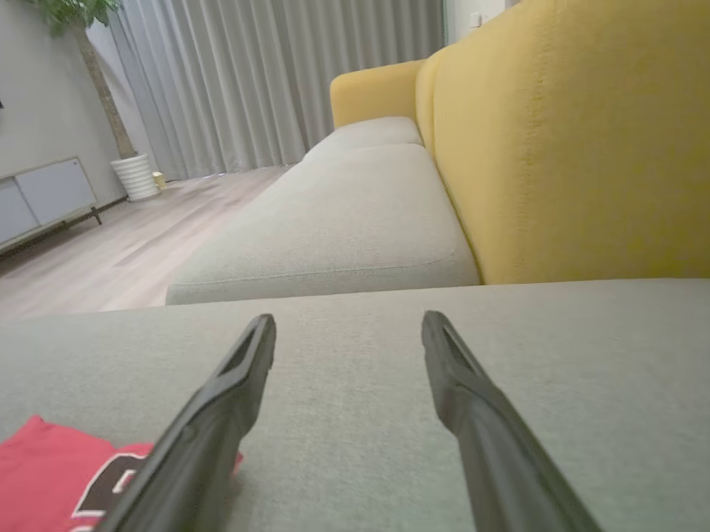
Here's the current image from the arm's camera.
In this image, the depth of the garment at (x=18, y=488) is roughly 19 centimeters.
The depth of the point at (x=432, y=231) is 65 centimeters.
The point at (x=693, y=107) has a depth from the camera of 39 centimeters.
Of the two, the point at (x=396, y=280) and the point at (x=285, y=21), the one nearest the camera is the point at (x=396, y=280).
